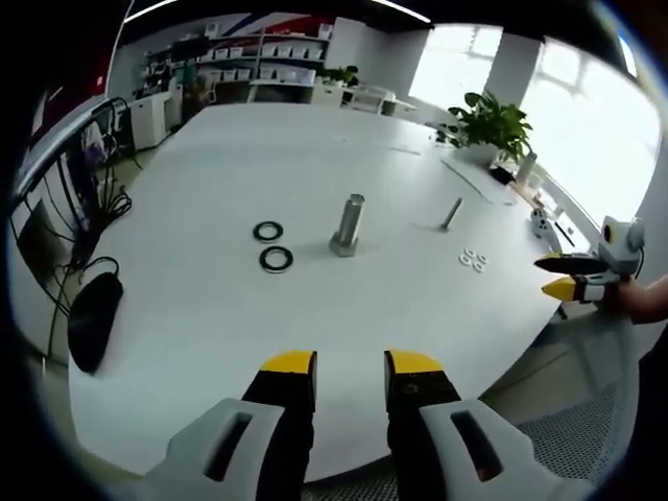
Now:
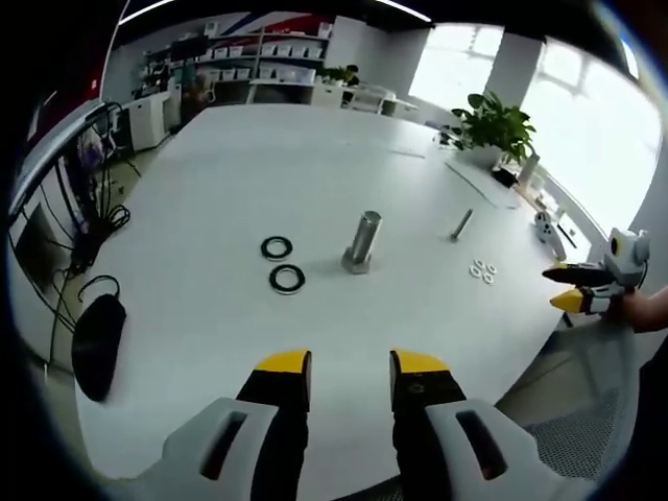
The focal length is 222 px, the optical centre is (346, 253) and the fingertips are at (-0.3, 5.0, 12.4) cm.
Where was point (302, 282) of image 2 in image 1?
[290, 262]
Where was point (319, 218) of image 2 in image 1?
[311, 206]
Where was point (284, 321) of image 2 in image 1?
[271, 299]
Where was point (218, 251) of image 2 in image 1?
[213, 234]
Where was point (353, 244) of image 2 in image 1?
[340, 228]
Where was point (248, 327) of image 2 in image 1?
[238, 304]
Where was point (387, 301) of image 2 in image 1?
[373, 283]
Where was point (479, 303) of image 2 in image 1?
[468, 291]
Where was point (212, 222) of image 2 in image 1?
[208, 209]
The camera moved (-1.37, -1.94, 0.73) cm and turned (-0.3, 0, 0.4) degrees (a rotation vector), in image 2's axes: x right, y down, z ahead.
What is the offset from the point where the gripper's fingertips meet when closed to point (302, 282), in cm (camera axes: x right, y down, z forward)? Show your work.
Match in image 1: (290, 262)
Lens distortion: small
Corrected for the turn = (290, 262) rotated by (0.3, 0, -0.4) degrees = (290, 261)
Shift in y = 261 - 282 = -21 px
Pixels from centre = 261 - 253 = 8 px
Depth = (focal length * move down - pixels from centre * move ahead) / shift = (222 * (-1.94) - 8 * 0.73) / (-21) = (-430.68 - 5.84) / (-21) = -436.52 / (-21) = 20.8 cm
Right of the camera = (x - centre x) * depth / focal length = (302 - 346) * 20.8 / 222 = -4.1 cm
Down from the camera = (y - centre y) * depth / focal length = (282 - 253) * 20.8 / 222 = 2.7 cm
From the fingertips = (right, down, depth) - fingertips = (-4.1, 2.7, 20.8) - (-0.3, 5.0, 12.4) = (-3.8, -2.3, 8.4) cm
If I closed now, would that point be between the fingertips? no
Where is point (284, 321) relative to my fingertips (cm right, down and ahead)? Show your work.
Match in image 1: (271, 299)
Lens distortion: too large to triangulate
Estimated depth: about 18.3 cm
Right of the camera: about -5.5 cm
Down from the camera: about 6.0 cm
From the fingertips = (right, down, depth) - fingertips = (-5.5, 6.0, 18.3) - (-0.3, 5.0, 12.4) = (-5.2, 1.0, 5.9) cm
If I closed now, would that point be between the fingertips? no
